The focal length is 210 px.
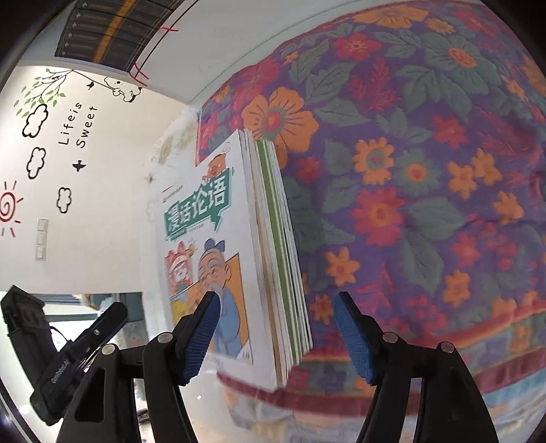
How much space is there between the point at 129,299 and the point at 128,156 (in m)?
1.061

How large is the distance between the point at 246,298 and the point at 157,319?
16.61 inches

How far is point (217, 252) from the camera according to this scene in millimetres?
176

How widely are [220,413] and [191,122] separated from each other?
0.605 m

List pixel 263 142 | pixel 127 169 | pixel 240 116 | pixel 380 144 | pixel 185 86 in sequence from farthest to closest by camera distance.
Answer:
pixel 127 169 > pixel 185 86 > pixel 240 116 > pixel 263 142 > pixel 380 144

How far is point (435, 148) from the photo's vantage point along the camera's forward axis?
0.408 feet

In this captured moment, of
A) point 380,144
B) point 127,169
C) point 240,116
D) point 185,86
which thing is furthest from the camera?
point 127,169

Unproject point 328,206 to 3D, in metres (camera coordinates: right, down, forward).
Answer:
(0.047, -0.031, 0.181)

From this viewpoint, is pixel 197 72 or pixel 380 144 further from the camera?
pixel 197 72

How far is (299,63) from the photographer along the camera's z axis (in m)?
0.206

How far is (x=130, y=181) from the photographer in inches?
48.07

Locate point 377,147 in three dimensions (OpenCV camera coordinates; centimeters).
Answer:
(8.9, -8.3, 15.6)

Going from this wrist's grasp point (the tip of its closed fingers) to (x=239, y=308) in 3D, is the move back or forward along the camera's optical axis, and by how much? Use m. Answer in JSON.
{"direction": "forward", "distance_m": 0.028}

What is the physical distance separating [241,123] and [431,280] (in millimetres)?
291

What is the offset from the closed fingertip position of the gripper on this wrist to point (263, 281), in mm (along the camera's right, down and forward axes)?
(-10, -8, 18)

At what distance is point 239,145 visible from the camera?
0.163 metres

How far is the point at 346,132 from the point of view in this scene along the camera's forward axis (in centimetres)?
17.3

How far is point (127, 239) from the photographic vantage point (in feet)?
3.837

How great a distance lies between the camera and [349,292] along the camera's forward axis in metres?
0.165

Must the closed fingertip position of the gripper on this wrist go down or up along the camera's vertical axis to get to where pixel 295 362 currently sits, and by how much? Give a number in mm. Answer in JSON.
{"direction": "down", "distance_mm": 69}

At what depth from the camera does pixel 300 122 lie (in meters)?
0.203

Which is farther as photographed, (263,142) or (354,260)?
(263,142)

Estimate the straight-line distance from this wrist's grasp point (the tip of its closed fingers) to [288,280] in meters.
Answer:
0.051

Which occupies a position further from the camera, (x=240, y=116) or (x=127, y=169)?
(x=127, y=169)

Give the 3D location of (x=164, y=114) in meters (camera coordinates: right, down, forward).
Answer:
(-1.039, -1.191, 1.506)

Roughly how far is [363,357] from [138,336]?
1698 millimetres

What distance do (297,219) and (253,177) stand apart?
6.3cm
